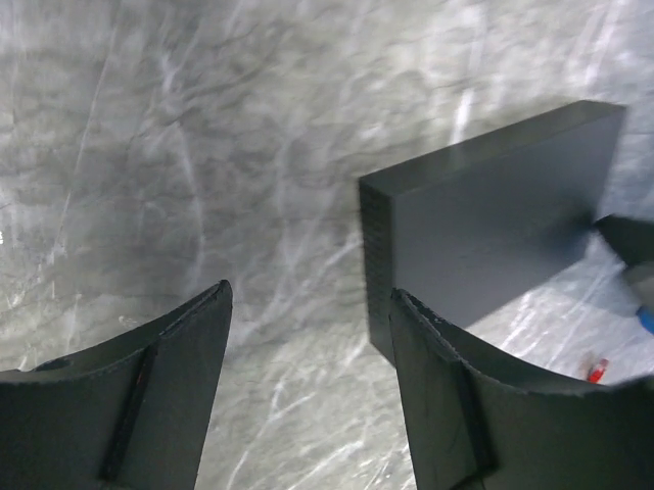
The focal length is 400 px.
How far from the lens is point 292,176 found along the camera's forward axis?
156 mm

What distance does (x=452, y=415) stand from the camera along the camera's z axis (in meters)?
0.077

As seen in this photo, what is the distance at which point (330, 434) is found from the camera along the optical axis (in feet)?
0.812

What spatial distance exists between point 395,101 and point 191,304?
0.114 meters

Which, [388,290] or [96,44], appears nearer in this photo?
[96,44]

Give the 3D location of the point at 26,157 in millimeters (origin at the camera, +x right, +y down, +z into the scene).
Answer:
(-84, -25, 111)

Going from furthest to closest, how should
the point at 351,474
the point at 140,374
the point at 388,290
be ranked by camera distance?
the point at 351,474 > the point at 388,290 > the point at 140,374

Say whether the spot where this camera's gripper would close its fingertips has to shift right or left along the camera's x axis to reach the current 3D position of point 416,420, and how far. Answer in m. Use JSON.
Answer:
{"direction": "right", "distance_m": 0.030}

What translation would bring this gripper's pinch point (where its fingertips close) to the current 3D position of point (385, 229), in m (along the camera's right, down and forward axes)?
(0.031, -0.025, 0.017)

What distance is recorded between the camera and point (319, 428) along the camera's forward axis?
238mm

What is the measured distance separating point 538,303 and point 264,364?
0.233 metres

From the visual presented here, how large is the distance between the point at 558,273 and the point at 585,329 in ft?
0.633

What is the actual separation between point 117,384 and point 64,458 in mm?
13

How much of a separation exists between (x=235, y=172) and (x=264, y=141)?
0.015 metres

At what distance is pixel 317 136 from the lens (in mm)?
154

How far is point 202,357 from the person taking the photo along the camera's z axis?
116 millimetres

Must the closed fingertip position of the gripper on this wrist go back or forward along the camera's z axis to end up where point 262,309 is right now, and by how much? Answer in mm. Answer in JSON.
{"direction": "forward", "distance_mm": 28}

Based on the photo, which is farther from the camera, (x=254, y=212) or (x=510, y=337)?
(x=510, y=337)

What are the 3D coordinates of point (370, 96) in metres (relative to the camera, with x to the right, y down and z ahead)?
(0.018, -0.060, 0.158)

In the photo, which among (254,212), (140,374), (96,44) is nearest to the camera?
(140,374)

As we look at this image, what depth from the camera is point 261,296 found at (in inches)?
6.84

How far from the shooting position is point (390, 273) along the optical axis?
0.176m

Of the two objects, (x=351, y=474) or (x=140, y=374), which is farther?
(x=351, y=474)

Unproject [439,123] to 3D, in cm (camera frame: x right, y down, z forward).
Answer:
(5.2, -5.7, 18.2)

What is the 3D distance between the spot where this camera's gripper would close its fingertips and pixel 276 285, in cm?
3.0

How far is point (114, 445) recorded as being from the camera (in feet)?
0.228

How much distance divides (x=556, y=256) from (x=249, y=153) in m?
0.198
